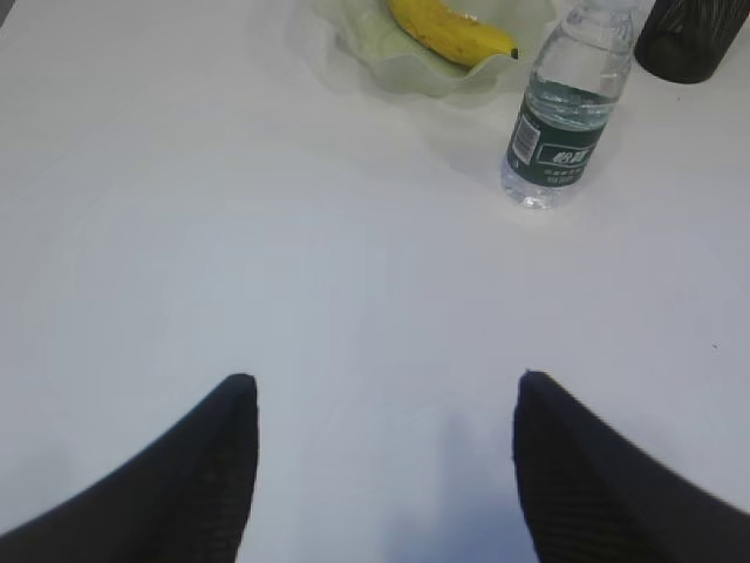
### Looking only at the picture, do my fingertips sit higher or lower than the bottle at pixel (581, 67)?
lower

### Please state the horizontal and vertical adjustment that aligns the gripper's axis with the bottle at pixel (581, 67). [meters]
right 0.123; up 0.056

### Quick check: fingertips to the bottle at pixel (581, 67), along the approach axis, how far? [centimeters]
27.6

